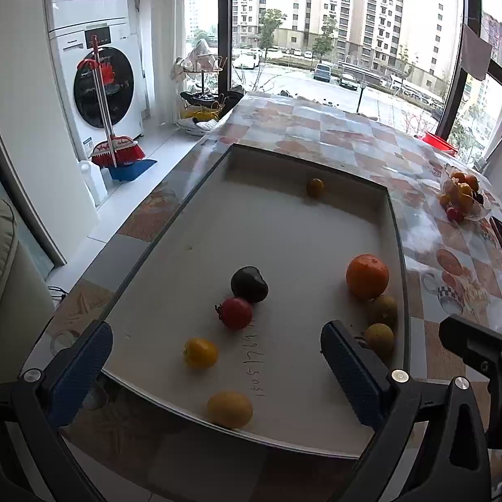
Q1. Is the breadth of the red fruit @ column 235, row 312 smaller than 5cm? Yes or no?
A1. yes

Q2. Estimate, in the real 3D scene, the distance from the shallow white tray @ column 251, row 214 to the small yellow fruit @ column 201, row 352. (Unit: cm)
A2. approx. 15.4cm

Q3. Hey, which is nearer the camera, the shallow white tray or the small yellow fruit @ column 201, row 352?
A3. the small yellow fruit

